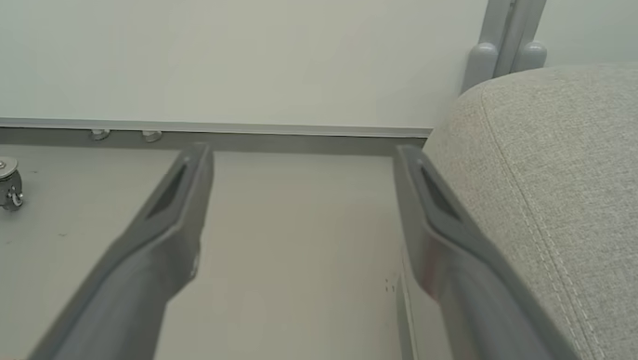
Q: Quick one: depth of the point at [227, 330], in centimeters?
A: About 56.8 cm.
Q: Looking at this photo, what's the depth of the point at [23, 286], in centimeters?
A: Maybe 60.4 cm.
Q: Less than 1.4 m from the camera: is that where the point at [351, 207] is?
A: Yes.
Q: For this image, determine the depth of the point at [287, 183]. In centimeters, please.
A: Roughly 76.2 cm from the viewpoint.
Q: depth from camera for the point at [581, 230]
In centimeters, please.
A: 27.5 cm from the camera.
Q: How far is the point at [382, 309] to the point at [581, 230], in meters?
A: roughly 0.350 m
